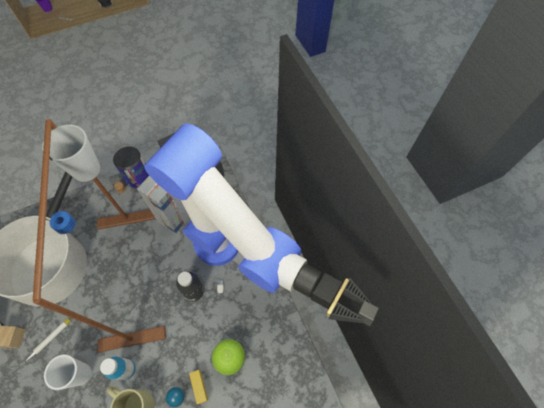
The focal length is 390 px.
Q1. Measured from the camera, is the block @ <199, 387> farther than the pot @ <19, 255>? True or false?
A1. False.

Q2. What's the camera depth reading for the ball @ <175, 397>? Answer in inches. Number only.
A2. 33.4

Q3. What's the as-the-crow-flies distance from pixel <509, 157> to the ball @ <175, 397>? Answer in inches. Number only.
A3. 59.8

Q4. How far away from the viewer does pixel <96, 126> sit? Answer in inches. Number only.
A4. 77.7

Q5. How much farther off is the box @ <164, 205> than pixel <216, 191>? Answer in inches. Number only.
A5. 8.5

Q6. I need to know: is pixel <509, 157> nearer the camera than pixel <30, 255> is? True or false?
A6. False.

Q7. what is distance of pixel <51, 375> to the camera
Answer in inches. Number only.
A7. 32.5

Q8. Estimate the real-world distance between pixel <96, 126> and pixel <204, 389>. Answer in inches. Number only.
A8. 61.4

